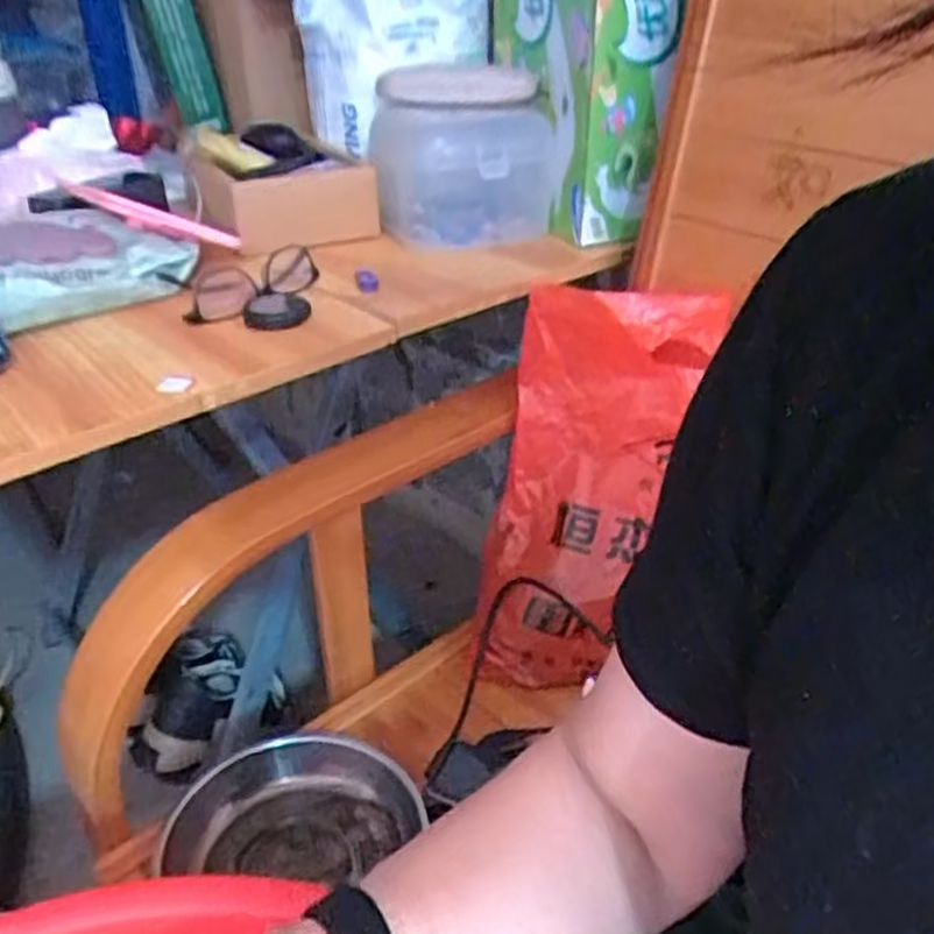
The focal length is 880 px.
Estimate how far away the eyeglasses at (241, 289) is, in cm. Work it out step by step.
Opposite edges: (183, 315), (317, 280)
True size ≈ 11.7 cm
Apparent size = √((317 - 183)² + (315 - 280)²) = 138 px
Depth = focal length × true size / apparent size = 880 × 11.7 / 138 = 74.6 cm
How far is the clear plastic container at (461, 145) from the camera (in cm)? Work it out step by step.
Opposite edges: (368, 155), (555, 155)
True size ≈ 18.2 cm
Apparent size = 555 - 368 = 187 px
Depth = focal length × true size / apparent size = 880 × 18.2 / 187 = 85.6 cm
